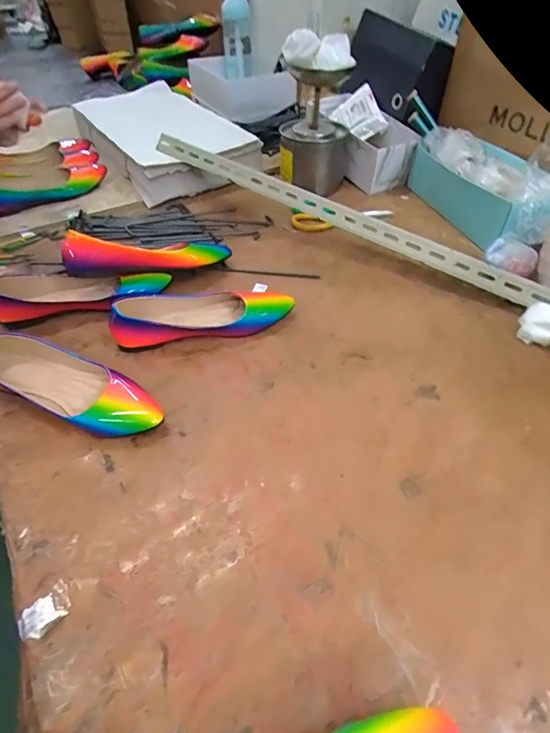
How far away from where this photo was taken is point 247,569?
0.37m

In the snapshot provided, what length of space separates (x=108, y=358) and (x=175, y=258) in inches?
7.40

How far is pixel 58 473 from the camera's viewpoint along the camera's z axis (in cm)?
43.7

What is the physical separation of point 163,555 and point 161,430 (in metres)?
0.14

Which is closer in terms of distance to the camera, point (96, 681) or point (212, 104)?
point (96, 681)

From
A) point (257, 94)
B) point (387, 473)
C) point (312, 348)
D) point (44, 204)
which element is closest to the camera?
point (387, 473)

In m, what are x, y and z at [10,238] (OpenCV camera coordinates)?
(-0.503, -0.244, 0.769)

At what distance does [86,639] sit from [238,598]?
0.419 feet

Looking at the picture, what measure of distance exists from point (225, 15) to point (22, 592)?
1.39m

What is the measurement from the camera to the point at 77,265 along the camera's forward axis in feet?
1.97

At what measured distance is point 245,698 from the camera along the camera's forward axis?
303mm

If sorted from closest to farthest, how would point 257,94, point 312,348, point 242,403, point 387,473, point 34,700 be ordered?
point 34,700, point 387,473, point 242,403, point 312,348, point 257,94

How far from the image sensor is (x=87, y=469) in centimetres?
43.7

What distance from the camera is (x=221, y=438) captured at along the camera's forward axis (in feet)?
1.51

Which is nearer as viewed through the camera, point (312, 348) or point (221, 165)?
point (312, 348)

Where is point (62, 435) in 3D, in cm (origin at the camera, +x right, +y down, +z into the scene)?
(-24.7, 8.0, 47.1)

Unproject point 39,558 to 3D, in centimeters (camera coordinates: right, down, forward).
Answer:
(-21.9, 17.9, 37.7)

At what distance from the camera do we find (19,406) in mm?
500

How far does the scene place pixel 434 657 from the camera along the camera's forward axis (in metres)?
0.32

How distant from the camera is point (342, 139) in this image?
2.664ft

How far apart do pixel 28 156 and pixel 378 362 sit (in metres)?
1.02

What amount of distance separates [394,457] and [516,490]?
12.1cm

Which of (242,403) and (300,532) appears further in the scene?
(242,403)
